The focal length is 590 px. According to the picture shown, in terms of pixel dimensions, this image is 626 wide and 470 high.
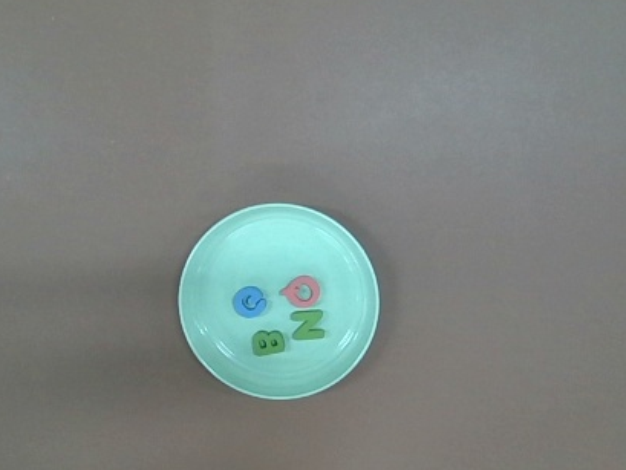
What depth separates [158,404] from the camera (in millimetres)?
622

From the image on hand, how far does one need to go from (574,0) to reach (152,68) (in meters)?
0.41

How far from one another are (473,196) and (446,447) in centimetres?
26.6

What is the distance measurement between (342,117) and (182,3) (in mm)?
187

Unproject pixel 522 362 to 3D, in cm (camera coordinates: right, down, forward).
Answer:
(21.7, 13.2, 60.4)

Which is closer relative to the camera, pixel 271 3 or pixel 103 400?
pixel 271 3

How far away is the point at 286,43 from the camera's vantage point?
582mm

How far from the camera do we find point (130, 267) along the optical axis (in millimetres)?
609

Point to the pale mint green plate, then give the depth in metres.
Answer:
(215, 352), 0.602 metres

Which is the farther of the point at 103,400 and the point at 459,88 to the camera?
the point at 103,400

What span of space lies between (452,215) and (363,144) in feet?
0.37

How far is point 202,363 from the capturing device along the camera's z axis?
59.1 cm

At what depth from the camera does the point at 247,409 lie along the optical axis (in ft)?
2.03

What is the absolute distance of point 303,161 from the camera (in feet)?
1.94

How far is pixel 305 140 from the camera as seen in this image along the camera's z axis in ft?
1.94

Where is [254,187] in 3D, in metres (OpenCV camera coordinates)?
(-0.058, -0.047, 0.597)

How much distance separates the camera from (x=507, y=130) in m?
0.58
